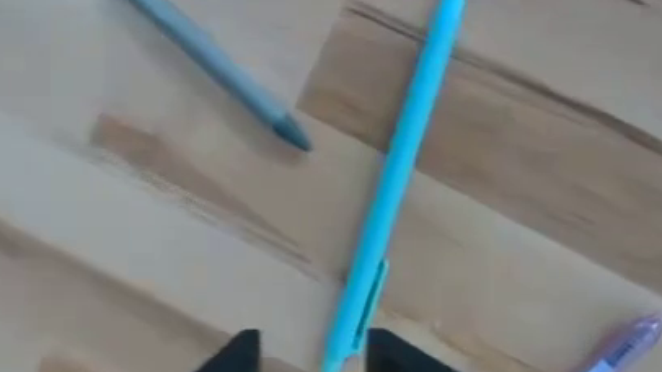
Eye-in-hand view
Looking from the camera, on which side of the light blue pen at column 393, row 175 would you find the purple pen at column 602, row 367, left or right?

right

If the robot collected items in top-down order as shown in the photo, which of the grey stick at column 207, row 57 or the light blue pen at column 393, row 175 would be collected earlier?

the grey stick

A card covers exactly one half of the image, left or right. Which half must it be if the grey stick at column 207, row 57 is showing?

right

Would the grey stick at column 207, row 57 mostly fit inside a crop of the image's right half?

no

Which side of the purple pen at column 602, row 367 is the inner side, facing the light blue pen at column 393, row 175, in the image, right or left?

left

